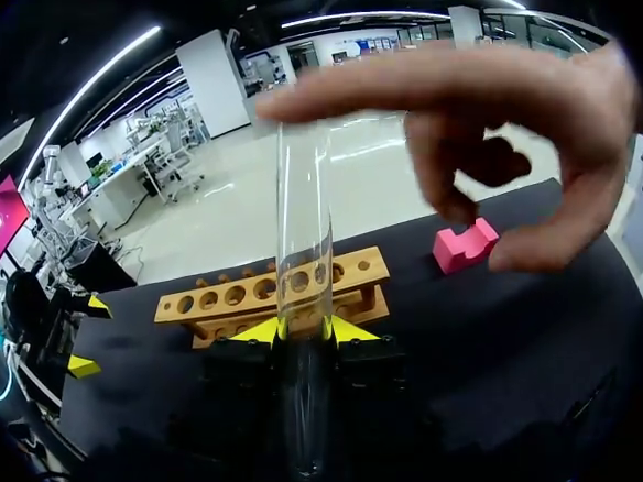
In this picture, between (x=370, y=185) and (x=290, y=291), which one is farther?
(x=370, y=185)

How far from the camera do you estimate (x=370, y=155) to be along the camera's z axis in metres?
2.28

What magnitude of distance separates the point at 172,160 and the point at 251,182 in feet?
4.42

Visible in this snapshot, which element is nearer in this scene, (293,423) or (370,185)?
(293,423)

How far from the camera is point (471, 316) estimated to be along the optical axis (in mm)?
209

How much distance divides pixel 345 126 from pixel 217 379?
11.588 feet

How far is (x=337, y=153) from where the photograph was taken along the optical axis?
2.46 m

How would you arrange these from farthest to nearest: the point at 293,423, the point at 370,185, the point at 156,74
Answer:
1. the point at 156,74
2. the point at 370,185
3. the point at 293,423

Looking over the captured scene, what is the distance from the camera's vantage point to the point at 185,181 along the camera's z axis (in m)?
2.71

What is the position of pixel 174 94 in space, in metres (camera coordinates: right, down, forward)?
(-3.553, -3.581, 3.978)

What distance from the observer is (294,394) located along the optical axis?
0.284 feet

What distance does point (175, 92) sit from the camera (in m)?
3.97

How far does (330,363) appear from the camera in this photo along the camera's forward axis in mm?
93

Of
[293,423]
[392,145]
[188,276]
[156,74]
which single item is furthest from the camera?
[156,74]

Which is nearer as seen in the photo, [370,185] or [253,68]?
[370,185]

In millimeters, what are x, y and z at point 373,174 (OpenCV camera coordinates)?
(475, -598, 2008)

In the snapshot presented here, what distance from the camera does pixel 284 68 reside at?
4.79 meters

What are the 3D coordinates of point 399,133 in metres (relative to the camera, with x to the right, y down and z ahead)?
(0.995, -1.349, 2.610)

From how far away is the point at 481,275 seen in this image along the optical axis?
240 mm

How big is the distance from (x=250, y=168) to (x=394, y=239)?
2.64 m

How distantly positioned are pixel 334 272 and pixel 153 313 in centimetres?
31.9

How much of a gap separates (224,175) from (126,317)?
8.873ft

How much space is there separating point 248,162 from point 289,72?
392.5 centimetres
